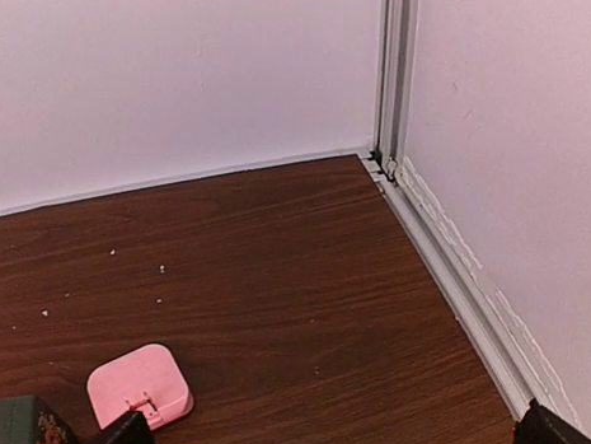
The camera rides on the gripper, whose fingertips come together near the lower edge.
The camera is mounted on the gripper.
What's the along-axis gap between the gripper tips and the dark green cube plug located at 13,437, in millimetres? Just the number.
41
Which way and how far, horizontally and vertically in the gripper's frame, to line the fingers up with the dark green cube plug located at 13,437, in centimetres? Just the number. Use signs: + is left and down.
[+17.2, +9.2]
